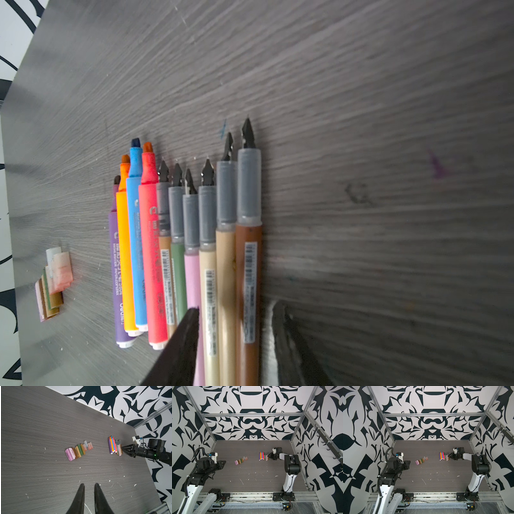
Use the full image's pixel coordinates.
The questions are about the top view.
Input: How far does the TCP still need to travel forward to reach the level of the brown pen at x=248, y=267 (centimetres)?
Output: 1.1 centimetres.
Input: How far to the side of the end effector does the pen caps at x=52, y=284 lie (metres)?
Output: Left by 0.240 metres.
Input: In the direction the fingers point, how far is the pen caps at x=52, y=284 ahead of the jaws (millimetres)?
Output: 144 millimetres.
